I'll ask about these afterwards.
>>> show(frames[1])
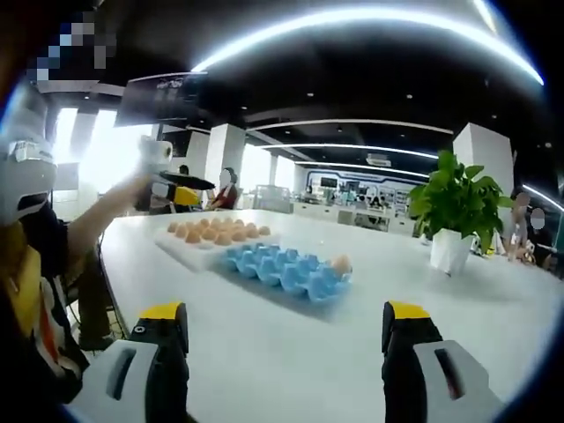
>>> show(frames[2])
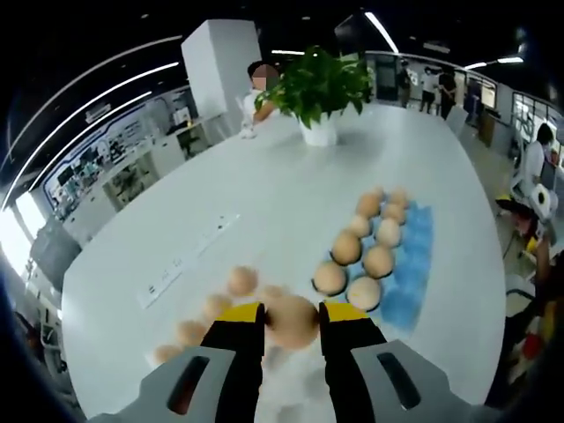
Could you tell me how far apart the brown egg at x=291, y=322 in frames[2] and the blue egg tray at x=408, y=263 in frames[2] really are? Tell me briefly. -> Around 19.9 cm, point to point.
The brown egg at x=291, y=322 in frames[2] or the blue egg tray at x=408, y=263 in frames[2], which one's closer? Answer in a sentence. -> The brown egg is closer to the camera.
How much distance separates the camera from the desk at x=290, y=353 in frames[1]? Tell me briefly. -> About 16.2 cm.
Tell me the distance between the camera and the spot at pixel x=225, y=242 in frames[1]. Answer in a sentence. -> I'd say 40.3 cm.
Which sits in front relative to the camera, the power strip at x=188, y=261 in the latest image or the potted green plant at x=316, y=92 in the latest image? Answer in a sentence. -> The power strip is the nearer one.
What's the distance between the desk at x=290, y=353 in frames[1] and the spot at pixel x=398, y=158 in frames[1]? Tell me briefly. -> Close to 594.5 cm.
